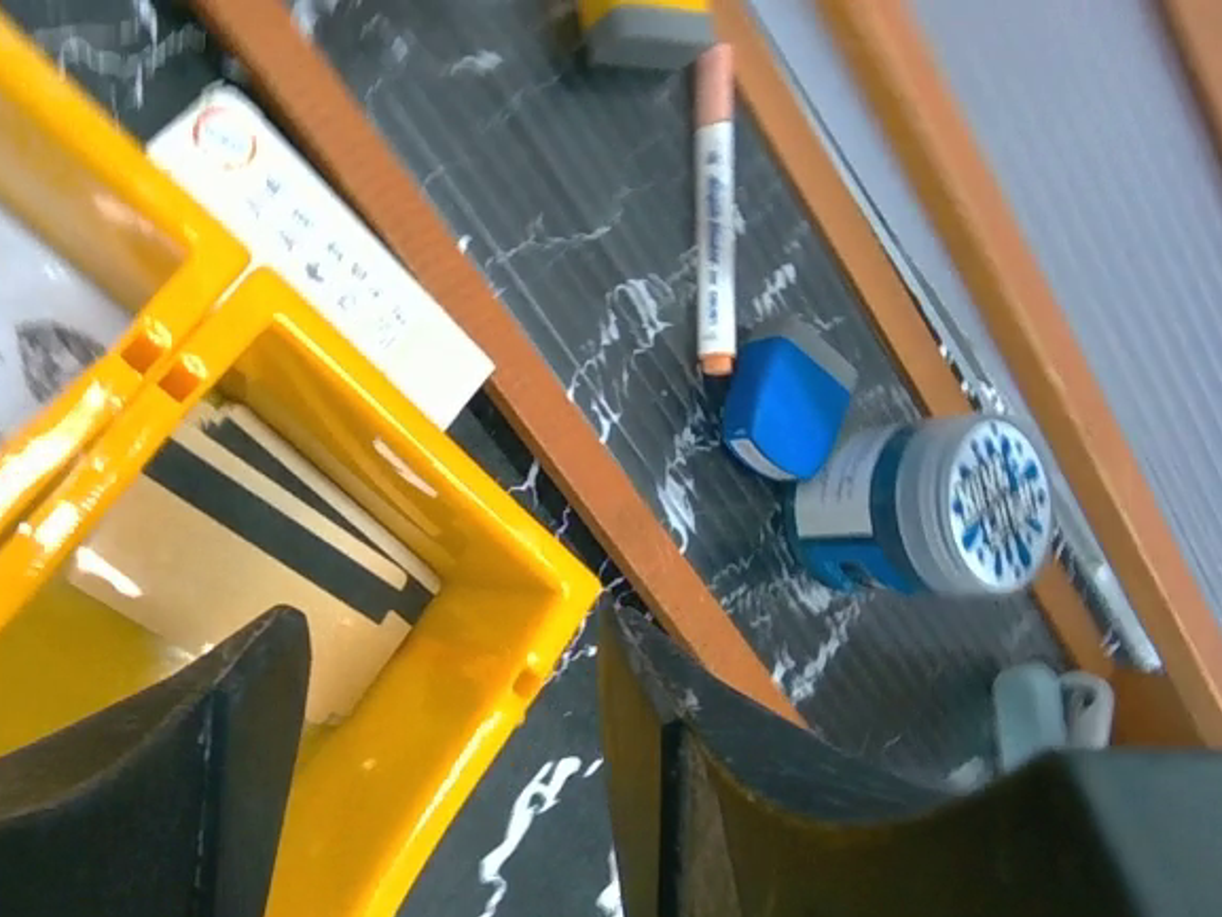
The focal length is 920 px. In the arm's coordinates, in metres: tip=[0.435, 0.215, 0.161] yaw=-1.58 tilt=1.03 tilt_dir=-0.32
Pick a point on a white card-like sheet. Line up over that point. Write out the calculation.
White card-like sheet: pixel (327, 255)
Going straight down, the gripper lands at: (243, 611)
Error right in the image: about 0.013 m
Error up in the image: about 0.099 m
Image right, in the arm's axes = (cos(yaw), sin(yaw)) = (cos(-1.58), sin(-1.58)) = (-0.009, -1.000)
Image up, in the arm's axes = (-sin(yaw), cos(yaw)) = (1.000, -0.009)
Move = error right * image right + error up * image up = 0.013 * (-0.009, -1.000) + 0.099 * (1.000, -0.009) = (0.099, -0.014) m
Goal = tip + move = (0.435, 0.215) + (0.099, -0.014) = (0.534, 0.201) m
Length of the move = sqrt(0.099^2 + (-0.014)^2) = 0.100 m
Already lined up (within 0.02 m)? 0.100 >= 0.02, so no
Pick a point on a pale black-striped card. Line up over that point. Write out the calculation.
Pale black-striped card: pixel (253, 530)
Going straight down, the gripper lands at: (243, 611)
Error right in the image: about 0.000 m
Error up in the image: about 0.024 m
Image right, in the arm's axes = (cos(yaw), sin(yaw)) = (cos(-1.58), sin(-1.58)) = (-0.009, -1.000)
Image up, in the arm's axes = (-sin(yaw), cos(yaw)) = (1.000, -0.009)
Move = error right * image right + error up * image up = 0.000 * (-0.009, -1.000) + 0.024 * (1.000, -0.009) = (0.024, 0.000) m
Goal = tip + move = (0.435, 0.215) + (0.024, 0.000) = (0.459, 0.215) m
Length of the move = sqrt(0.024^2 + 0.000^2) = 0.024 m
Already lined up (within 0.02 m)? 0.024 >= 0.02, so no
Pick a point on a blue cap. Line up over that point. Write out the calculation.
Blue cap: pixel (782, 399)
Going straight down, the gripper lands at: (243, 611)
Error right in the image: about 0.185 m
Error up in the image: about 0.075 m
Image right, in the arm's axes = (cos(yaw), sin(yaw)) = (cos(-1.58), sin(-1.58)) = (-0.009, -1.000)
Image up, in the arm's axes = (-sin(yaw), cos(yaw)) = (1.000, -0.009)
Move = error right * image right + error up * image up = 0.185 * (-0.009, -1.000) + 0.075 * (1.000, -0.009) = (0.073, -0.186) m
Goal = tip + move = (0.435, 0.215) + (0.073, -0.186) = (0.508, 0.029) m
Length of the move = sqrt(0.073^2 + (-0.186)^2) = 0.200 m
Already lined up (within 0.02 m)? 0.200 >= 0.02, so no
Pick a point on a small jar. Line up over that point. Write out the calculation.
Small jar: pixel (930, 505)
Going straight down, the gripper lands at: (243, 611)
Error right in the image: about 0.208 m
Error up in the image: about 0.034 m
Image right, in the arm's axes = (cos(yaw), sin(yaw)) = (cos(-1.58), sin(-1.58)) = (-0.009, -1.000)
Image up, in the arm's axes = (-sin(yaw), cos(yaw)) = (1.000, -0.009)
Move = error right * image right + error up * image up = 0.208 * (-0.009, -1.000) + 0.034 * (1.000, -0.009) = (0.032, -0.208) m
Goal = tip + move = (0.435, 0.215) + (0.032, -0.208) = (0.467, 0.007) m
Length of the move = sqrt(0.032^2 + (-0.208)^2) = 0.210 m
Already lined up (within 0.02 m)? 0.210 >= 0.02, so no
